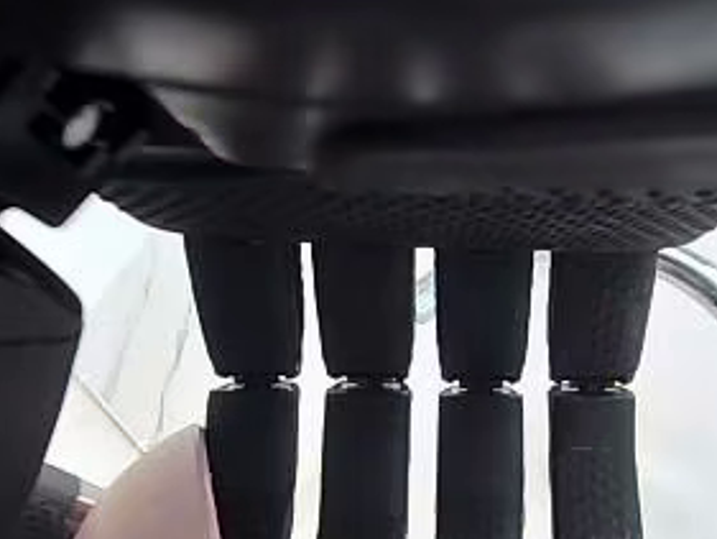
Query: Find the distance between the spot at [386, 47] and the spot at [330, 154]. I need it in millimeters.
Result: 12 mm
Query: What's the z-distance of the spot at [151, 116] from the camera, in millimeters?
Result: 71 mm
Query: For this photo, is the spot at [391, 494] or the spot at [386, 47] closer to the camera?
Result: the spot at [386, 47]
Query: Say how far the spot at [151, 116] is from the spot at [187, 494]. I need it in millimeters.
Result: 57 mm
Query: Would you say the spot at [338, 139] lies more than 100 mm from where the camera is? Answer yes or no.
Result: no
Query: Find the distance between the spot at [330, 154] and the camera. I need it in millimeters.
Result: 67 mm
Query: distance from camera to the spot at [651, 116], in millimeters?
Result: 60 mm
